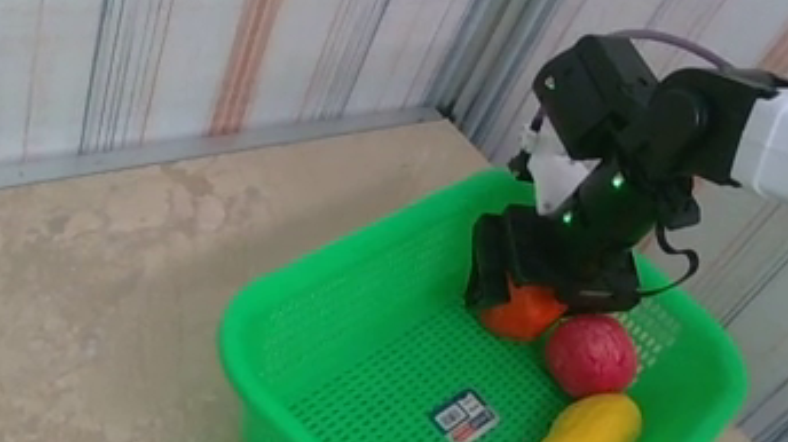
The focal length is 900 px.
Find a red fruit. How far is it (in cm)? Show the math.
Pixel: (589, 349)
Endpoints: (546, 362), (636, 347)
Span in the image = √((636 - 546)² + (362 - 347)²) = 91 px
Physical span ≈ 7.1 cm
Depth = focal length × physical span / span in the image = 900 × 7.1 / 91 = 70.2 cm
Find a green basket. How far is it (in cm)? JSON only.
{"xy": [344, 344], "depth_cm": 64.6}
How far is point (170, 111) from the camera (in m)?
0.761
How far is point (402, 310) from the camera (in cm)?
69.0
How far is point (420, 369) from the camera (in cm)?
67.8
